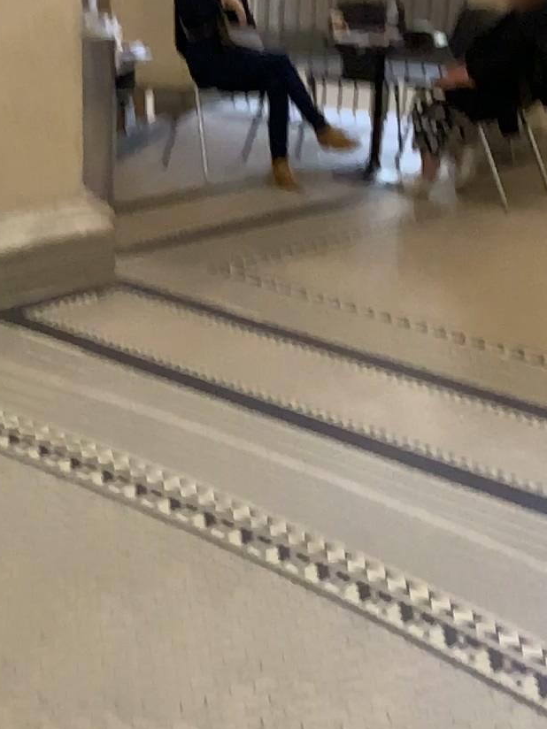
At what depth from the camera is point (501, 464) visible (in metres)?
3.92

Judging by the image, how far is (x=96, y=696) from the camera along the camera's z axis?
272 cm

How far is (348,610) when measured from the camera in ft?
10.2

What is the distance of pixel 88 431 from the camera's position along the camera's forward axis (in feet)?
13.1

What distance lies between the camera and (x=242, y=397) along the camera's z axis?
432 centimetres
